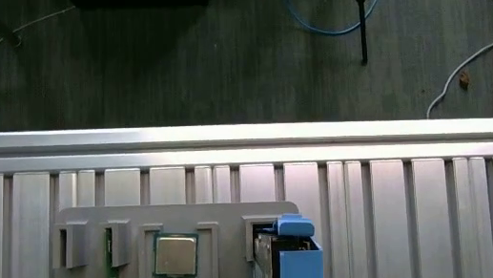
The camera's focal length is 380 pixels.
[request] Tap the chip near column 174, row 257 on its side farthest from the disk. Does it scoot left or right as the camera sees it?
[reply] right
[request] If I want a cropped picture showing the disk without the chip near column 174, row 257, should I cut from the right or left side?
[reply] left
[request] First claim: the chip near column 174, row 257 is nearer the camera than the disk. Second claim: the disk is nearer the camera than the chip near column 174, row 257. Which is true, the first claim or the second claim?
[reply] the second claim
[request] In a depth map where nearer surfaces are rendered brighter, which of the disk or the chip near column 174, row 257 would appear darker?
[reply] the chip
